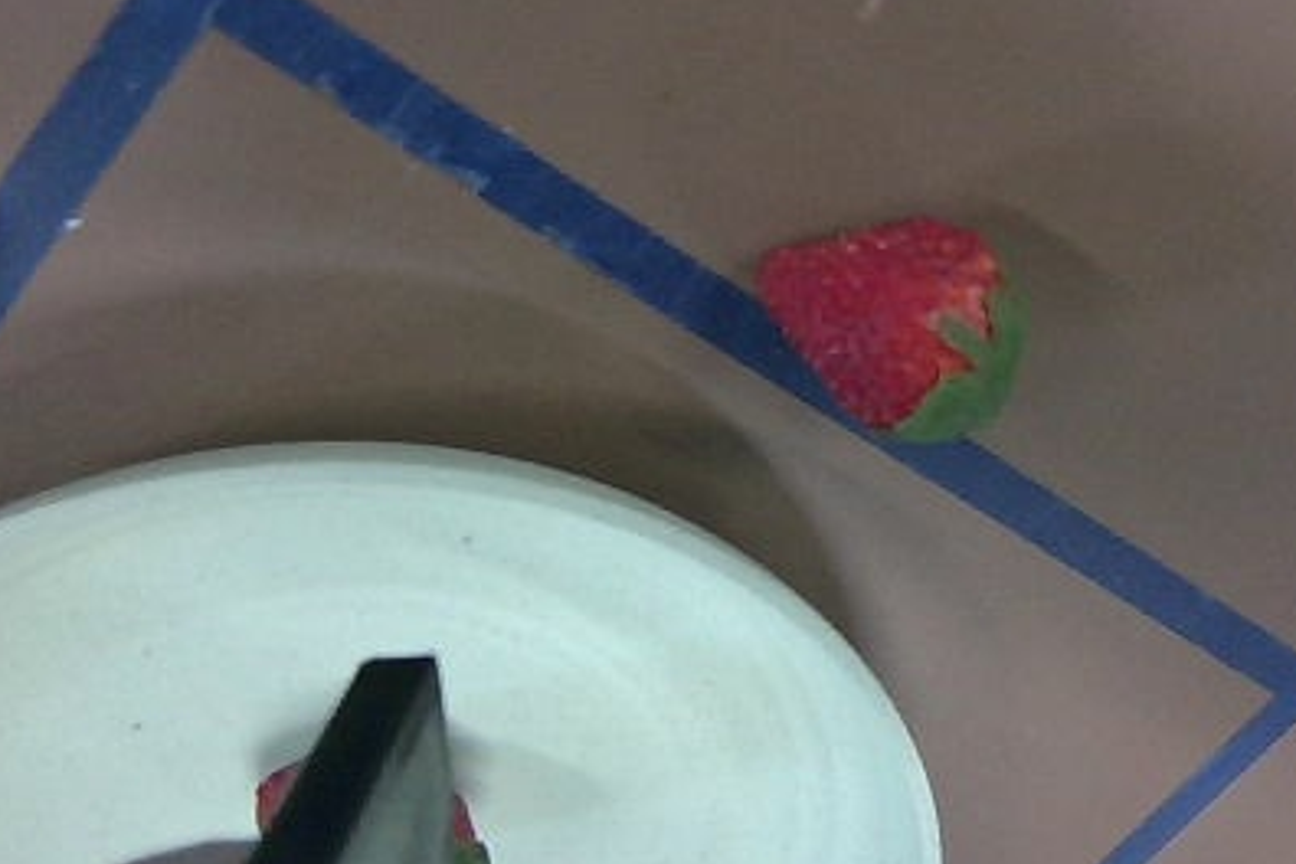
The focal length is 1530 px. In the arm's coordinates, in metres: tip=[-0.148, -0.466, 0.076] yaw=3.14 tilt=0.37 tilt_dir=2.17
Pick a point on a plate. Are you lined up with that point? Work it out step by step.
Plate: at (54, 702)
Going straight down, the gripper lands at: (782, 343)
Error right in the picture ~ -0.112 m
Error up in the picture ~ -0.048 m
Picture right, in the arm's axes = (cos(yaw), sin(yaw)) = (cos(3.14), sin(3.14)) = (-1.000, 0.002)
Picture up, in the arm's axes = (-sin(yaw), cos(yaw)) = (-0.002, -1.000)
Move = error right * picture right + error up * picture up = -0.112 * (-1.000, 0.002) + (-0.048) * (-0.002, -1.000) = (0.112, 0.048) m
Goal = tip + move = (-0.148, -0.466) + (0.112, 0.048) = (-0.036, -0.418) m
Length of the move = sqrt(0.112**2 + 0.048**2) = 0.122 m
Lined up (within 0.02 m)? 0.122 >= 0.02, so no
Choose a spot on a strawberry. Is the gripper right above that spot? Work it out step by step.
Strawberry: at (895, 309)
Going straight down, the gripper lands at: (782, 343)
Error right in the picture ~ 0.013 m
Error up in the picture ~ 0.010 m
Picture right, in the arm's axes = (cos(yaw), sin(yaw)) = (cos(3.14), sin(3.14)) = (-1.000, 0.002)
Picture up, in the arm's axes = (-sin(yaw), cos(yaw)) = (-0.002, -1.000)
Move = error right * picture right + error up * picture up = 0.013 * (-1.000, 0.002) + 0.010 * (-0.002, -1.000) = (-0.013, -0.010) m
Goal = tip + move = (-0.148, -0.466) + (-0.013, -0.010) = (-0.161, -0.476) m
Length of the move = sqrt((-0.013)**2 + (-0.010)**2) = 0.016 m
Lined up (within 0.02 m)? 0.016 < 0.02, so yes
